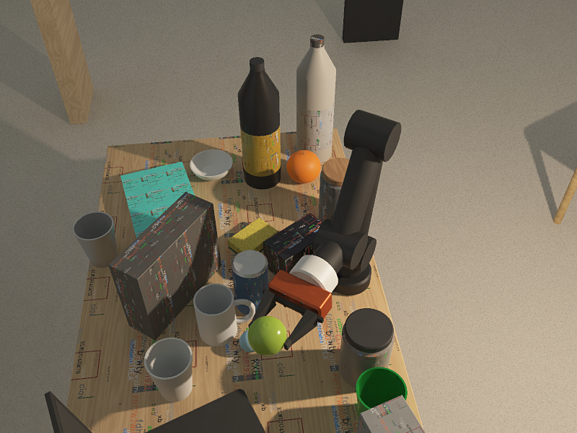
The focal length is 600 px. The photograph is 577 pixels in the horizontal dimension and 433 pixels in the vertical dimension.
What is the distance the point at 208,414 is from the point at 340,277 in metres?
0.36

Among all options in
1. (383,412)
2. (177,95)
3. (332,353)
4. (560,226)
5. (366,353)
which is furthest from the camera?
(177,95)

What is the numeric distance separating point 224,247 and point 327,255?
344 mm

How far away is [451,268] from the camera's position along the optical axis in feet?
6.68

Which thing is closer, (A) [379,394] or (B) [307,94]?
(A) [379,394]

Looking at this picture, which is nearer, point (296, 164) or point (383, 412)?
point (383, 412)

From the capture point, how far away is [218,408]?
0.99 meters

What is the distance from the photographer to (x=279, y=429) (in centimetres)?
97.9

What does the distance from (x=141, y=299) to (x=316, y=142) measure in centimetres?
59.7

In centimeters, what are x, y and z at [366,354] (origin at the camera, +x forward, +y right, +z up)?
(95.0, 12.5, -22.0)

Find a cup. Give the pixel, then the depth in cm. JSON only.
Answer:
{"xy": [99, 246], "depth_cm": 117.0}

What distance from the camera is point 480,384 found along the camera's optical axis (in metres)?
1.73

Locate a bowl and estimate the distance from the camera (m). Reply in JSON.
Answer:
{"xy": [211, 164], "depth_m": 1.449}

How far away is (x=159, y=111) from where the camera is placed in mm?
2701

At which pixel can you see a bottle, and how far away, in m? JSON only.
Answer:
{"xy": [260, 128], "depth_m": 1.267}

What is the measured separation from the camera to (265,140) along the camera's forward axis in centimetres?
129.2

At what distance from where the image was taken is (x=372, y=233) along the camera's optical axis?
215.6cm

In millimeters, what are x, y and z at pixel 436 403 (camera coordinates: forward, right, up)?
(1688, 420, -529)

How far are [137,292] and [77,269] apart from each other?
3.744ft

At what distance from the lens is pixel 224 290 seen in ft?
3.53
